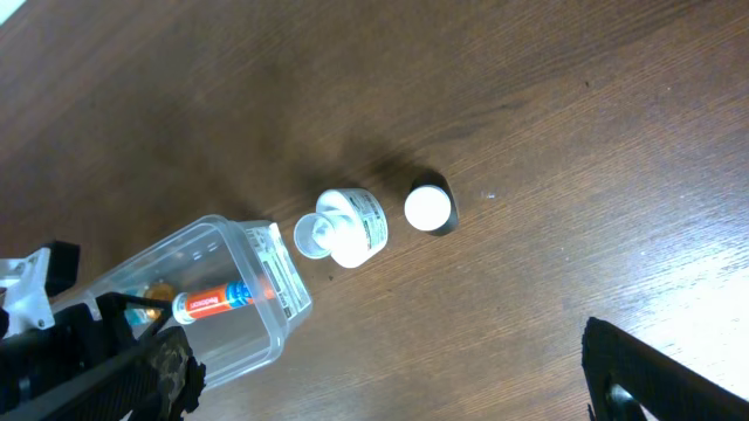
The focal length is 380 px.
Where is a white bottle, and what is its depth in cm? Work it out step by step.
Pixel: (342, 233)
Edge pixels: (340, 190), (340, 263)
Span in pixels = 263 - 190 = 73 px
Physical span ~ 5.5 cm
Depth = focal length * physical span / span in pixels = 380 * 5.5 / 73 = 28.6 cm
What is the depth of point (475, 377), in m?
0.363
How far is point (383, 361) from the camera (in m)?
0.386
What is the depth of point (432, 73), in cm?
35.2
